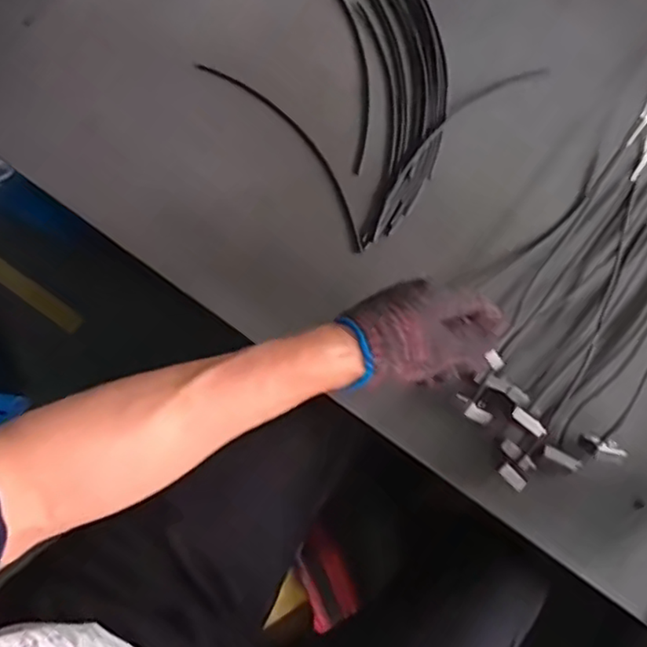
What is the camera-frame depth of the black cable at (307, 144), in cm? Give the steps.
Edges: (199, 63), (361, 252)
Physical size across the view: about 26.7 cm
Apparent size = sqrt((361 - 199)^2 + (252 - 63)^2) = 249 px
Focal length: about 630 px
Depth = focal length * physical size / apparent size = 630 * 26.7 / 249 = 67.6 cm
